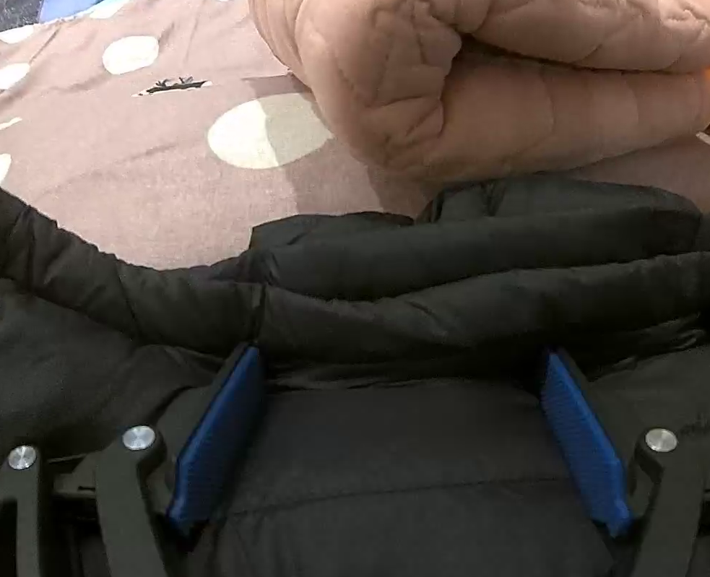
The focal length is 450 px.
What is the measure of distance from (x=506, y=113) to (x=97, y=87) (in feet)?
1.399

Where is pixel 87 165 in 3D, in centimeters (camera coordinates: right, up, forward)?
(-13.9, 5.8, 19.4)

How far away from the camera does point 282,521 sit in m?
0.078

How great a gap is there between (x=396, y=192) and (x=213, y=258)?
7.4cm

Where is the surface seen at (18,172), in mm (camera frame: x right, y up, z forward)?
(-196, 59, 197)

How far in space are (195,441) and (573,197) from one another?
119 millimetres

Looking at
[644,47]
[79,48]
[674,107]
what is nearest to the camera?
[644,47]

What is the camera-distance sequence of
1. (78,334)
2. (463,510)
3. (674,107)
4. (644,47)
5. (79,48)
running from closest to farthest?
(463,510) < (78,334) < (644,47) < (674,107) < (79,48)

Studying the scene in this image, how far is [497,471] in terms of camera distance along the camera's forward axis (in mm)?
84

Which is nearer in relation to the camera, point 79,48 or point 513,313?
point 513,313

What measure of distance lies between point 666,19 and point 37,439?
25.3cm

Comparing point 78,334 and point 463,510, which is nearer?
point 463,510

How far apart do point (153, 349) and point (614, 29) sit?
186 millimetres

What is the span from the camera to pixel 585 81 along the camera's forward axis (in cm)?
15.1

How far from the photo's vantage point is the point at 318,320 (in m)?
0.110

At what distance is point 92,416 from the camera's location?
92mm

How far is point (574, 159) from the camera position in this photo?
0.166 metres

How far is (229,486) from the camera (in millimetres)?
86

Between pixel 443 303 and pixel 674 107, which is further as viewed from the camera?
pixel 674 107

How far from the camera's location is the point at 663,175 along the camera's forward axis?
17.7 cm

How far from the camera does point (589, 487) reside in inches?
2.87

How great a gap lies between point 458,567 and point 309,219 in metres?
0.108

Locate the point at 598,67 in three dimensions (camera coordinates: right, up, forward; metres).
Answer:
(0.097, 0.088, 0.145)
